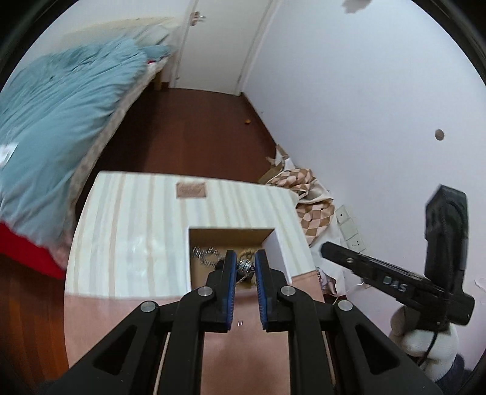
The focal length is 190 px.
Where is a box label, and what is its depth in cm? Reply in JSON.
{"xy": [191, 189], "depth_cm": 45.7}
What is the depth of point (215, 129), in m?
1.496
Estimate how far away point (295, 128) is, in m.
1.238
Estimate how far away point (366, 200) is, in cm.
74.4
